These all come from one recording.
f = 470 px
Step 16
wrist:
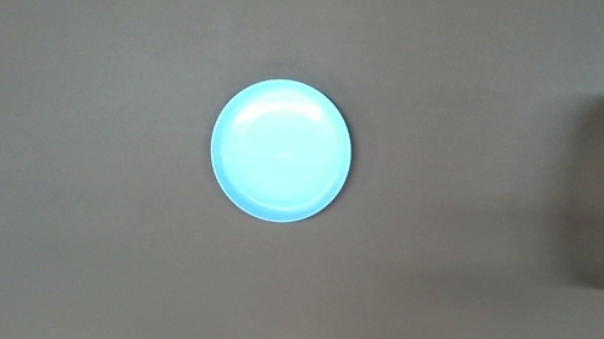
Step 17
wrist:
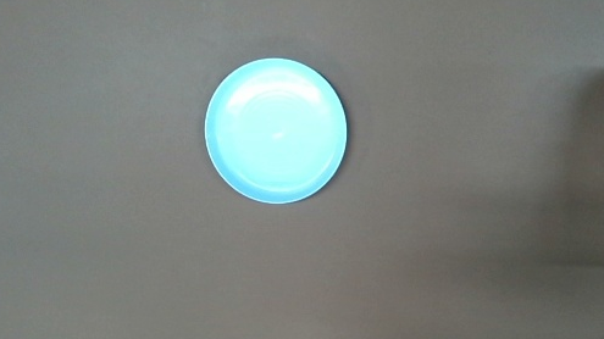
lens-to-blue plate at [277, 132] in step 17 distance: 24.3 inches
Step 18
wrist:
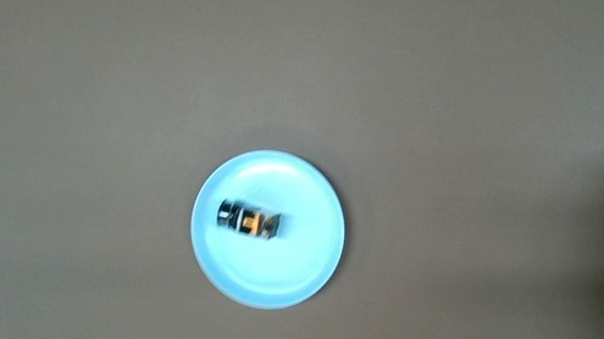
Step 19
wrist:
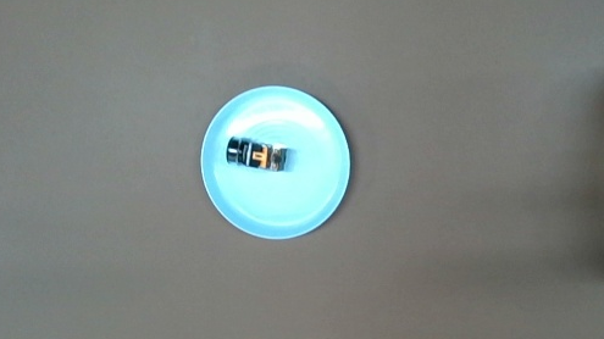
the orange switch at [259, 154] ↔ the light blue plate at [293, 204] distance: 3.0 inches
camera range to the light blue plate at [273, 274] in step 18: 22.4 inches
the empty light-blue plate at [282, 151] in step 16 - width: 7.4 inches
